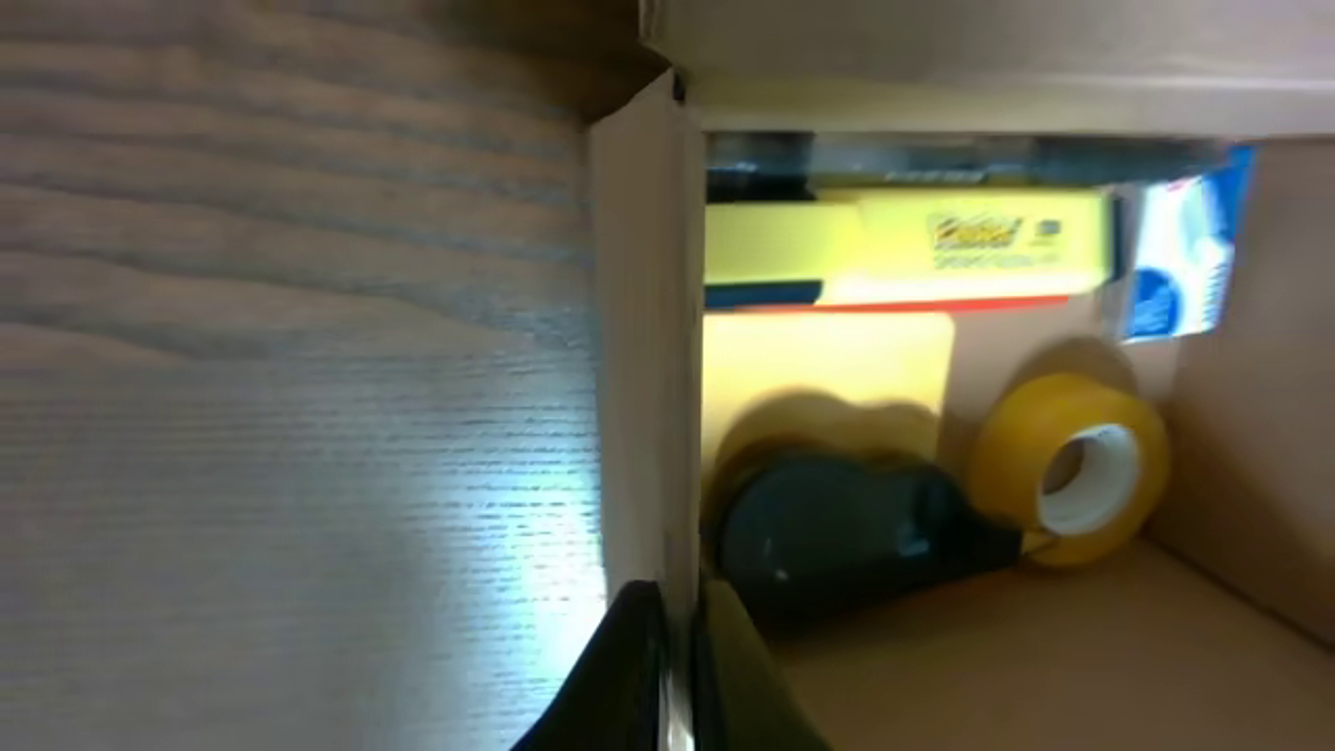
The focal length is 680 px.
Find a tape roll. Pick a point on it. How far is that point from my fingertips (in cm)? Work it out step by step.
Where the fingertips would meet: at (666, 616), depth ~ 9.5 cm
Tape roll: at (1064, 409), depth ~ 19.4 cm
Ahead = object depth - fingertip depth = 19.4 - 9.5 = 9.9 cm
Right of the fingertips ~ 11.4 cm
Down from the fingertips ~ -2.4 cm
Total distance = sqrt(ahead**2 + right**2 + down**2) = sqrt(9.9**2 + 11.4**2 + (-2.4)**2) = 15.3 cm
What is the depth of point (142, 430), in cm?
16.7
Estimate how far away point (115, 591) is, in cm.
18.0
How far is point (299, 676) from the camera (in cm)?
19.8
